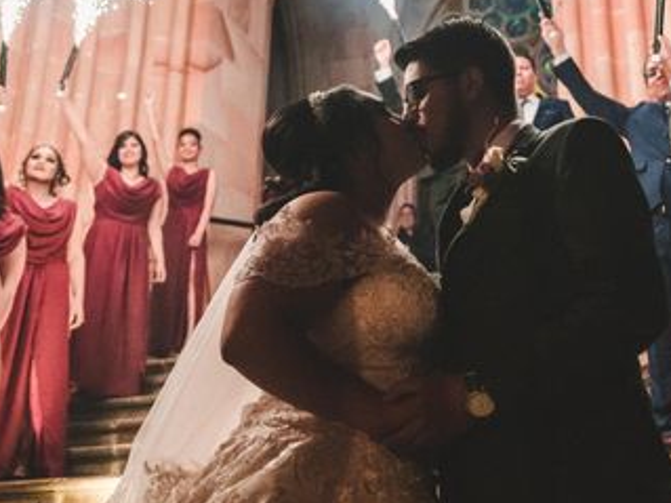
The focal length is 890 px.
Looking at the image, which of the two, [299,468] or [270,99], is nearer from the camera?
[299,468]

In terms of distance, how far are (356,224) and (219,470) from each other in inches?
20.0

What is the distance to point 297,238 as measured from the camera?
5.38ft

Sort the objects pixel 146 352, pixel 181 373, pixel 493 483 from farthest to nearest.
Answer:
pixel 146 352
pixel 181 373
pixel 493 483

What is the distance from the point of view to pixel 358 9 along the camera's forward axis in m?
12.7

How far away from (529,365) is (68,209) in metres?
4.32

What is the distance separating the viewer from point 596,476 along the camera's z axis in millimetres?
1460

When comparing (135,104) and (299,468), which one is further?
(135,104)

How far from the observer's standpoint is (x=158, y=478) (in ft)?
5.89

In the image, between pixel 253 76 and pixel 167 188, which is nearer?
pixel 167 188

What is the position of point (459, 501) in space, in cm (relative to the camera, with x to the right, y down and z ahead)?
(22, 43, 156)

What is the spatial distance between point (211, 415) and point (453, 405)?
683 millimetres

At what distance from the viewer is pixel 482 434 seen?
1.52 m

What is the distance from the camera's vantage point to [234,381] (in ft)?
6.54

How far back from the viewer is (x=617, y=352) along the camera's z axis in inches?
57.1

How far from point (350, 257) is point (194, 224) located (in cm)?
517

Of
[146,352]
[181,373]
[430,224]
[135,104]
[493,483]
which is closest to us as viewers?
[493,483]

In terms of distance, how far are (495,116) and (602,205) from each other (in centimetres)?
39

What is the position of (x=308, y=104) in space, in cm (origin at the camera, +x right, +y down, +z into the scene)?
(-6, -31, 188)

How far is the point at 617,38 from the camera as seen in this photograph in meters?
6.00

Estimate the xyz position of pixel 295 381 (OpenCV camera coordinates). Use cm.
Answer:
(-6, 22, 156)

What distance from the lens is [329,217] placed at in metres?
1.68

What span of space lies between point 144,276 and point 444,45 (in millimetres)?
4543
